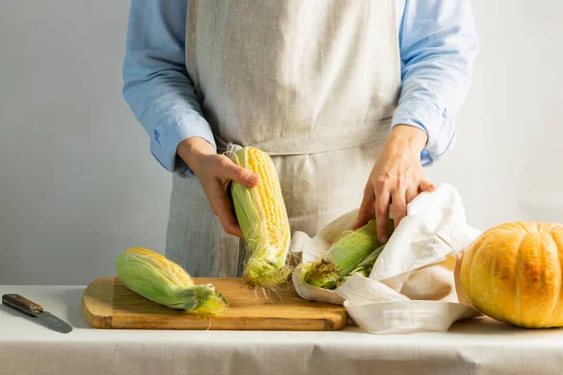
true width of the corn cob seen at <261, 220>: 0.07m.
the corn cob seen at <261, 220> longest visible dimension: 0.21m.
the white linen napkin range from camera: 1.55m.
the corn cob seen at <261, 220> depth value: 1.64m.
